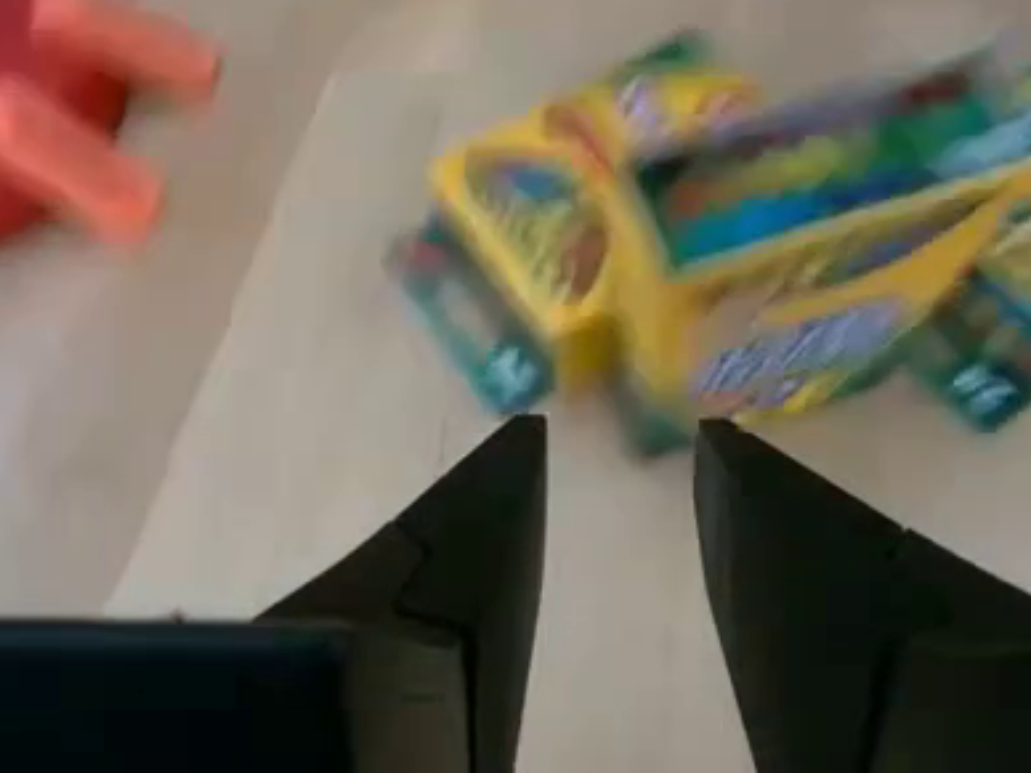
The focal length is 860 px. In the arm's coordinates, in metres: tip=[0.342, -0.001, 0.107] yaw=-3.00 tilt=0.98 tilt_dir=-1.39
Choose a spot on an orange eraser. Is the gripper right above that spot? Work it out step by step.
Orange eraser: pixel (25, 136)
Spot straight below the gripper: (610, 667)
Error right in the picture ≈ -0.172 m
Error up in the picture ≈ 0.146 m
Picture right, in the arm's axes = (cos(yaw), sin(yaw)) = (cos(-3.00), sin(-3.00)) = (-0.990, -0.141)
Picture up, in the arm's axes = (-sin(yaw), cos(yaw)) = (0.141, -0.990)
Move = error right · picture right + error up · picture up = -0.172 · (-0.990, -0.141) + 0.146 · (0.141, -0.990) = (0.191, -0.120) m
Goal = tip + move = (0.342, -0.001) + (0.191, -0.120) = (0.533, -0.121) m
Distance to move = √(0.191² + (-0.120)²) = 0.226 m
Lined up (within 0.02 m)? 0.226 ≥ 0.02, so no
